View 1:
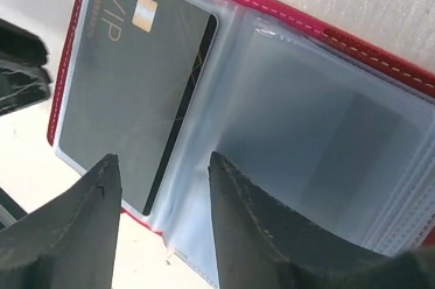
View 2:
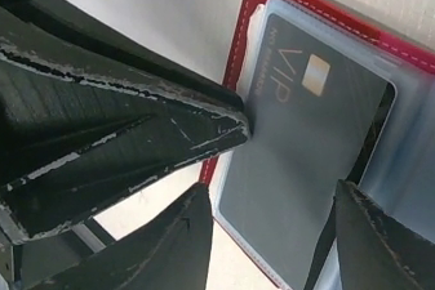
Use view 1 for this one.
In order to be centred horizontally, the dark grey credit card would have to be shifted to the right.
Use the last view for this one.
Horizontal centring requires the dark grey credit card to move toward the left.
